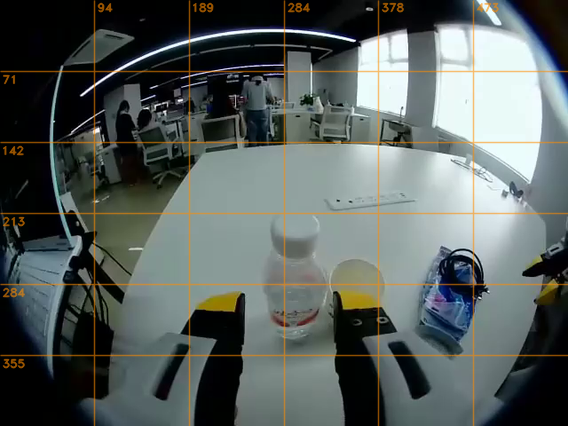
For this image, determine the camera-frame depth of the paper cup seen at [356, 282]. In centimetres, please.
20.9cm
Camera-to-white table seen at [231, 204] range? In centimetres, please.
45.6cm
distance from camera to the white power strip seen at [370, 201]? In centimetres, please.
46.8cm
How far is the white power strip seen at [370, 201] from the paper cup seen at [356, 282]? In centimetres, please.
31.3cm
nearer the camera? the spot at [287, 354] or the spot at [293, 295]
the spot at [293, 295]
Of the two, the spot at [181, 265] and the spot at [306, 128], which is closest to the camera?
the spot at [181, 265]
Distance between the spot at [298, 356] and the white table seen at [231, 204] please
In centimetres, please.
37.5cm
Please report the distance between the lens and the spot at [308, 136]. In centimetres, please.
301.7cm
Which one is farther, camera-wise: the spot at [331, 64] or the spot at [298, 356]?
the spot at [331, 64]
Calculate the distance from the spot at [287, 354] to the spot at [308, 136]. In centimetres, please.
319.9cm
